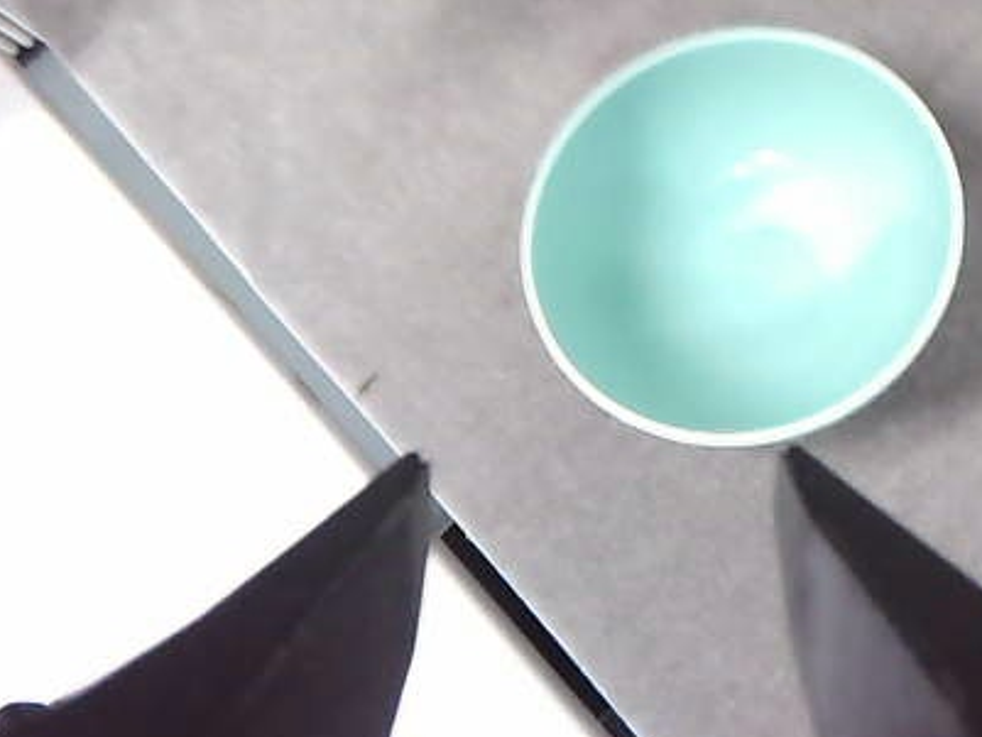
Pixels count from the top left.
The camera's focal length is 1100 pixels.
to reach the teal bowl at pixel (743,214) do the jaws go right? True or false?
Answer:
true
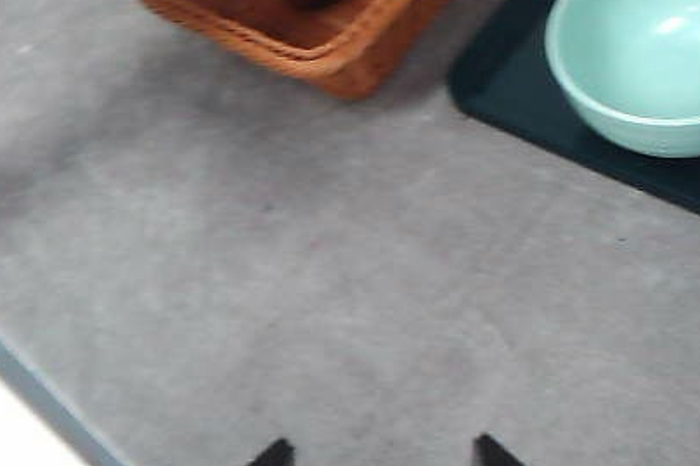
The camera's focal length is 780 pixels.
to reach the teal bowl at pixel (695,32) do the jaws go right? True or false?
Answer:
true
